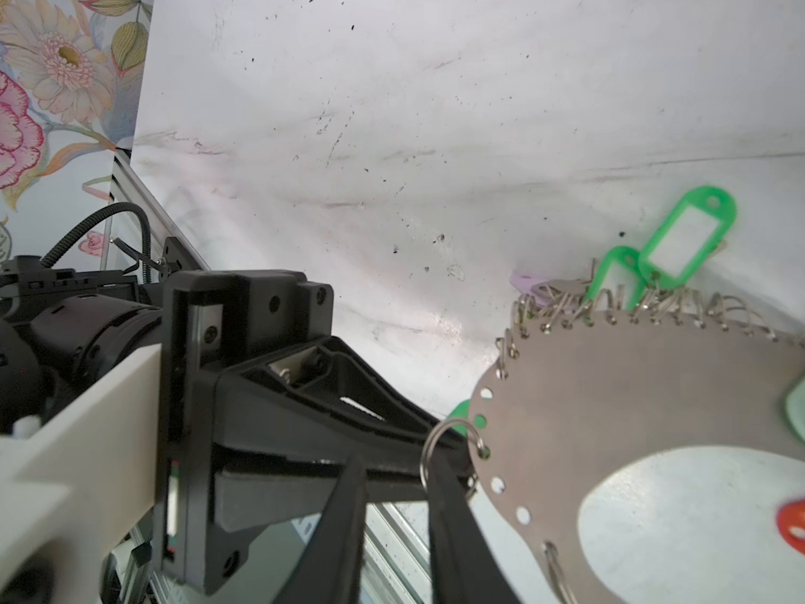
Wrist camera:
Looking at the image, how far left or right of the fingertips is the green tag at 682,243? I need it in cm. Roughly is fine. Just the number. Positive means right.
+14
Determine the vertical component, in the gripper camera image, of the green tag at 682,243's offset from the gripper's pointing line. I need it in cm. Roughly is fine. Just the number. Positive means down.
-2
Question for the scene: gripper goes 20 centimeters ahead in its facing direction — is the green tag at 682,243 still beyond it? (yes/no)
no
